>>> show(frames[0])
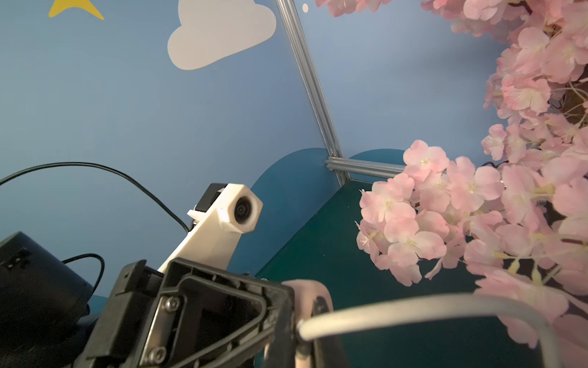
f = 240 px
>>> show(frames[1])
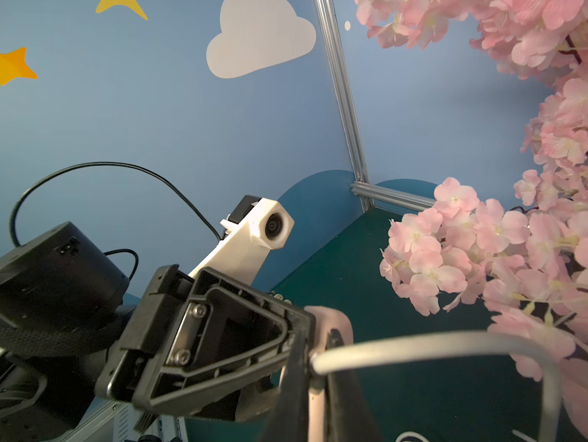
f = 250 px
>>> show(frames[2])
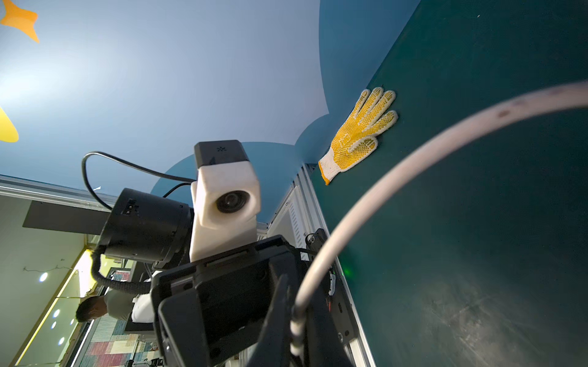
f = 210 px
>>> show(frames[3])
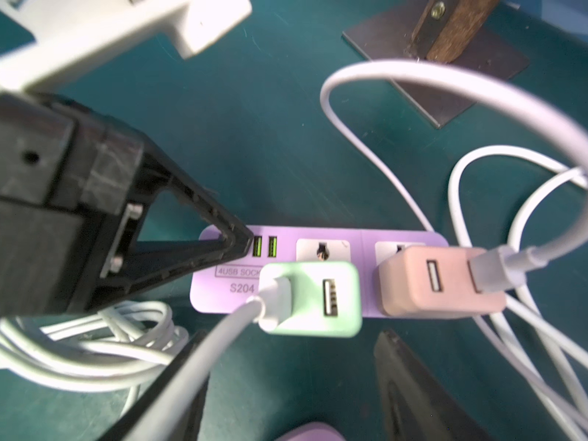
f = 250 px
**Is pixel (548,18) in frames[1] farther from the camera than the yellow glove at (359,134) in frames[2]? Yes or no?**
No

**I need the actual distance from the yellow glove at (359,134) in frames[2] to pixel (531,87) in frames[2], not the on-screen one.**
9.6 inches

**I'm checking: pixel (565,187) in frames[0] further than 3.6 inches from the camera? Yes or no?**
Yes

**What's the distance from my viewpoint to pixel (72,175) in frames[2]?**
20.4 inches

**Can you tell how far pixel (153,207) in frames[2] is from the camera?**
8.5 inches

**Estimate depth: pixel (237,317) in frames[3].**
2.9 inches

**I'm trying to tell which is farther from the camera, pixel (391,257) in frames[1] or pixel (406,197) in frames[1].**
Pixel (406,197) in frames[1]

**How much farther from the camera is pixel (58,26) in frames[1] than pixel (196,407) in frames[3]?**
13.6 inches

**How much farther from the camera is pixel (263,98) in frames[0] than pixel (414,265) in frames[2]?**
16.1 inches

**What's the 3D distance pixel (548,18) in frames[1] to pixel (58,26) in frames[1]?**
26.1 inches

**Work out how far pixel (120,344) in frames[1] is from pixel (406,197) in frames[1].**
28.8 inches

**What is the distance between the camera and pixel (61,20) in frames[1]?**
17.1 inches

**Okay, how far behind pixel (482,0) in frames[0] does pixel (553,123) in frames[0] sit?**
1.8 inches

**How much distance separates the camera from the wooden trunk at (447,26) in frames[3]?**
8.5 inches

